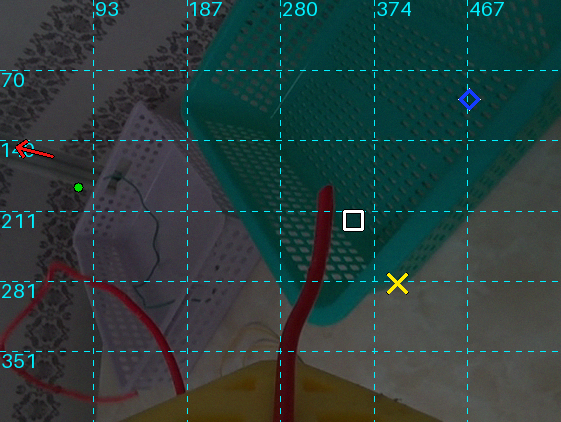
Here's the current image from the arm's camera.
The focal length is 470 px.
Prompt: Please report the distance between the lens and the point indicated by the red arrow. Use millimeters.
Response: 808 mm

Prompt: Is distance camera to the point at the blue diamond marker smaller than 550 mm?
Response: yes

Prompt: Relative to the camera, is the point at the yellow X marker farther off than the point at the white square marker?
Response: no

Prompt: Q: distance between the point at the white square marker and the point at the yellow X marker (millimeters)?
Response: 91 mm

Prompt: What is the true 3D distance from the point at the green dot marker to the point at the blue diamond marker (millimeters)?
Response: 749 mm

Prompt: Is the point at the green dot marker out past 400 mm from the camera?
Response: yes

